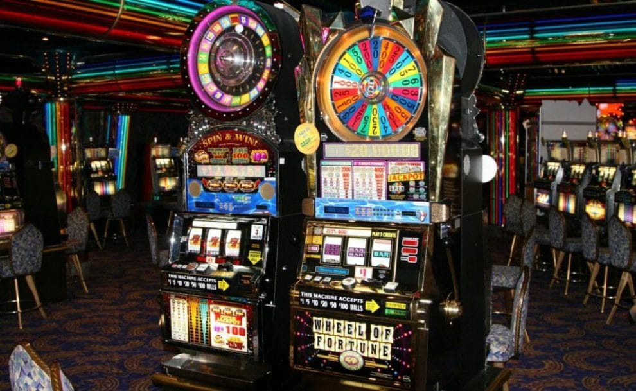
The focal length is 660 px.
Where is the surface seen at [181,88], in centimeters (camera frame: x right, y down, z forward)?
(-193, -151, 926)

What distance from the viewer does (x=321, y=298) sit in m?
3.30

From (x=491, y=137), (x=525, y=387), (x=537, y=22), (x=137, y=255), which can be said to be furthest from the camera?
(x=491, y=137)

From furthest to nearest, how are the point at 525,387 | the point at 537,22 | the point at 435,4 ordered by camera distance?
1. the point at 537,22
2. the point at 525,387
3. the point at 435,4

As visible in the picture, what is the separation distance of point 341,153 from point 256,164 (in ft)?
2.31

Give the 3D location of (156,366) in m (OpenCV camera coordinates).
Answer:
(-1.23, 1.30, 4.97)

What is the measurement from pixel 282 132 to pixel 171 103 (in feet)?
32.8

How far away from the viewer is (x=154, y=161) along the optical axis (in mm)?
13438

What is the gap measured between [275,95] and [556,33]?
3.07 metres

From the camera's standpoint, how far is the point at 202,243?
13.1ft

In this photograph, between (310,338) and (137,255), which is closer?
(310,338)

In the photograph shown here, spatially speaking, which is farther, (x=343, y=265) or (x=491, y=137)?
(x=491, y=137)

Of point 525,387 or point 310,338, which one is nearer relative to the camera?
point 310,338

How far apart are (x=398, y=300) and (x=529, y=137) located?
37.7ft

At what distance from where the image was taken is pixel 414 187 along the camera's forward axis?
10.6 ft

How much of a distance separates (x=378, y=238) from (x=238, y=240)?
0.98 m

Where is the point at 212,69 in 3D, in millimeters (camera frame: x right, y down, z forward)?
(-650, -783, 4055)

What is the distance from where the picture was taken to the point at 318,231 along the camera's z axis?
3445mm

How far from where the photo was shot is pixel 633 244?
22.1 ft

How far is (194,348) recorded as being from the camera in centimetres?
405

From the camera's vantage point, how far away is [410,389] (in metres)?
3.12

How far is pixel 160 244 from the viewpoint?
10.7 metres

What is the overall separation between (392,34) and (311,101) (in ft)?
1.84
